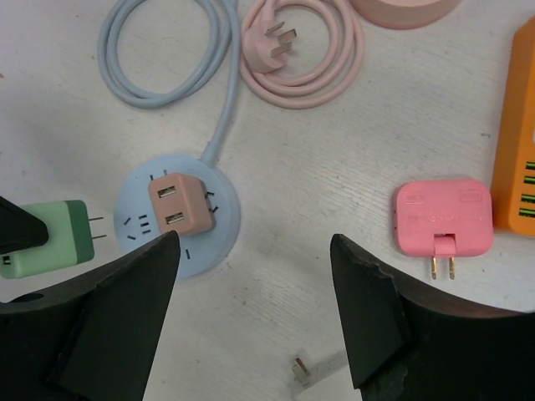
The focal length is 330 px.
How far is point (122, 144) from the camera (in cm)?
30.3
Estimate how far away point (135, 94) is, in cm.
30.2
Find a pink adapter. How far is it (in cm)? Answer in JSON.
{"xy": [443, 216], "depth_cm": 23.5}
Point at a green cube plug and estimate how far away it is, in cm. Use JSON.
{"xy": [68, 248], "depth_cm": 19.7}
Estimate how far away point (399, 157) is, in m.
0.26
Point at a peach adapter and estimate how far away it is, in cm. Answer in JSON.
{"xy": [396, 14], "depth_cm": 24.5}
